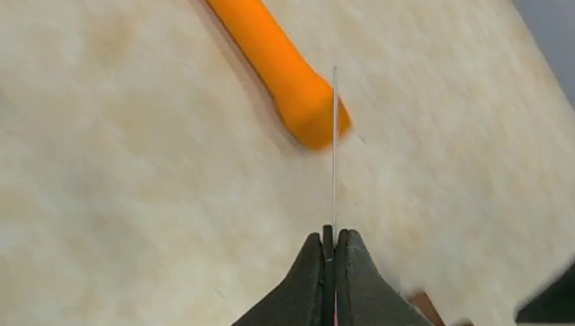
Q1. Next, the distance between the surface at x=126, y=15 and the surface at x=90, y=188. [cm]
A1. My estimate is 13.2 centimeters.

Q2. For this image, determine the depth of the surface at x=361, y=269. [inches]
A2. Depth: 4.4 inches.

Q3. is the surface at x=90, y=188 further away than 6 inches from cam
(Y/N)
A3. Y

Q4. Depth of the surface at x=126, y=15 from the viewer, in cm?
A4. 41.6 centimeters, roughly.

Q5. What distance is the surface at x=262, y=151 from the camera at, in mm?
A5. About 439 millimeters from the camera.

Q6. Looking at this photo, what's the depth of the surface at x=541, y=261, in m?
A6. Estimated at 0.587 meters.

